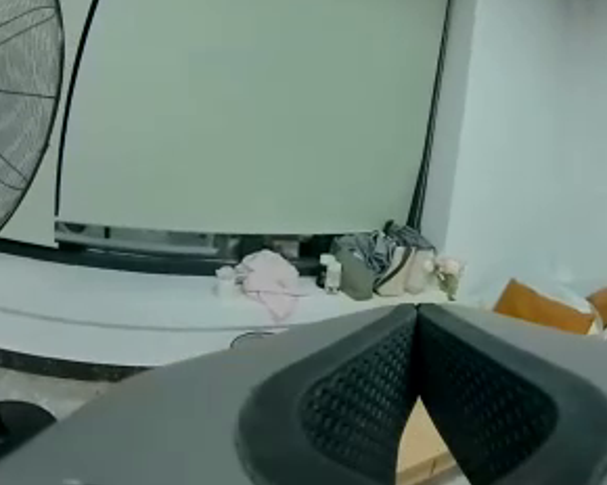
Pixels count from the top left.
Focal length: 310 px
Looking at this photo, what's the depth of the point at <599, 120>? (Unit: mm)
1183 mm
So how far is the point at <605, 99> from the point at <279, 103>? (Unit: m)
1.831 m
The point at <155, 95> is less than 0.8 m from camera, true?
no
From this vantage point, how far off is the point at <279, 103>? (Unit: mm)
1209 mm
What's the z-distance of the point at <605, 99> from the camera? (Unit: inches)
44.1 in
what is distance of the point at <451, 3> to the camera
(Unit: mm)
1221 mm
